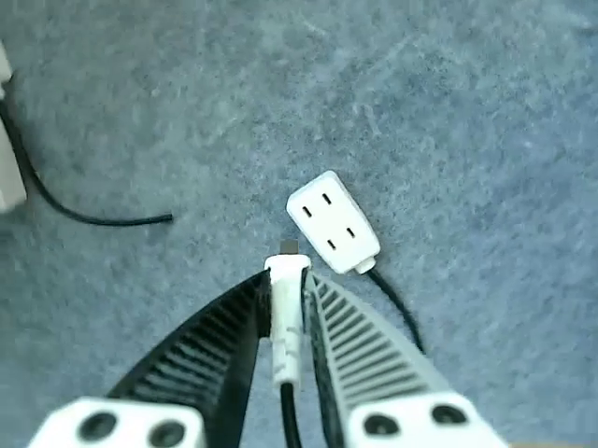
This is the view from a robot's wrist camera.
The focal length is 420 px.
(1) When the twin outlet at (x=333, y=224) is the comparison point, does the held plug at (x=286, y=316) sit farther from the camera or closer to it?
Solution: closer
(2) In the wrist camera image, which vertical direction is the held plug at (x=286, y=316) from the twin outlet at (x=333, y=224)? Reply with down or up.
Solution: down
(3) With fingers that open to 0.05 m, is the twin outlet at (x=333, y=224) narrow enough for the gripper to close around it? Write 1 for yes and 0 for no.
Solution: 1
